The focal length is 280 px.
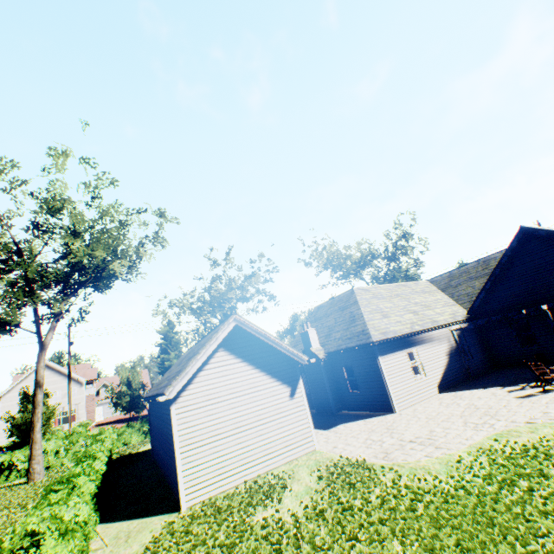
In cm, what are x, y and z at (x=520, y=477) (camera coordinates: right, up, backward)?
(528, -434, -600)

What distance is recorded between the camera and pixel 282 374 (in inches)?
453

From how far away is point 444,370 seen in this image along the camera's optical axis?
52.7 feet

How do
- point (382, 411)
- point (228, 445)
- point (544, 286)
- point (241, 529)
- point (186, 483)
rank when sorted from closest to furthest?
1. point (241, 529)
2. point (186, 483)
3. point (228, 445)
4. point (382, 411)
5. point (544, 286)

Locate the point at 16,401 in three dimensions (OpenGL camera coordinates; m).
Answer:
(-38.84, -18.48, -41.22)

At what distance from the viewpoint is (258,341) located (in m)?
11.6

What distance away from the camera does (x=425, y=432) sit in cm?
995

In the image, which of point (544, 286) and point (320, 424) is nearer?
point (320, 424)

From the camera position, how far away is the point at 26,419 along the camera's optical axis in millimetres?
23547

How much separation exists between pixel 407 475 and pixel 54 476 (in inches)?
861

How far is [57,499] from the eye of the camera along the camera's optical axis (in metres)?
6.86

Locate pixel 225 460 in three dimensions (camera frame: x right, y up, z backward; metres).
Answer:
(-1.75, -6.25, -9.41)

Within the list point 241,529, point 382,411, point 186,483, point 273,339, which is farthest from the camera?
point 382,411

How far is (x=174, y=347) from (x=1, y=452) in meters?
20.8

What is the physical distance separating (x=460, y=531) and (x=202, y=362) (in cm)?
816

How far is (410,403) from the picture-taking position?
14.0 metres

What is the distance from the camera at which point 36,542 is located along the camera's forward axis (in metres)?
4.90

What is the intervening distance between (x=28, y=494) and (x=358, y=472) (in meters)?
16.9

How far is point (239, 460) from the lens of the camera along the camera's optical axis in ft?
31.5

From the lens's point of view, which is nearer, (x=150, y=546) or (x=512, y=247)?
(x=150, y=546)

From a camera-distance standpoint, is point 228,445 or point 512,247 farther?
point 512,247

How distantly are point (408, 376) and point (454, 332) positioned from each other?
5.39m

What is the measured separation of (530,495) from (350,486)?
3.81m
